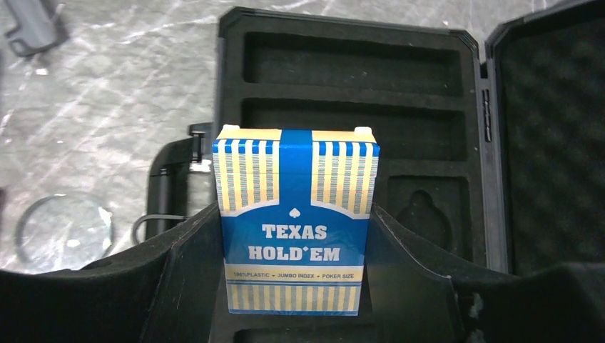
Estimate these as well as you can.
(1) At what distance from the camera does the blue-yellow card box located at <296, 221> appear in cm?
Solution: Roughly 13.1 centimeters.
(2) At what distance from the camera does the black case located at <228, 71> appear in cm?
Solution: Roughly 21.9 centimeters.
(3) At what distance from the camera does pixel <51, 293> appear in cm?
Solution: Roughly 4.6 centimeters.
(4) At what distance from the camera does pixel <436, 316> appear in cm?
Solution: Roughly 6.3 centimeters.
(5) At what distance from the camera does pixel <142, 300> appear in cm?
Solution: Roughly 6.9 centimeters.
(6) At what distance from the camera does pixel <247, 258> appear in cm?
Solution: Roughly 13.9 centimeters.
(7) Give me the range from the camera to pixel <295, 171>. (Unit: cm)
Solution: That's 12.1 centimeters.
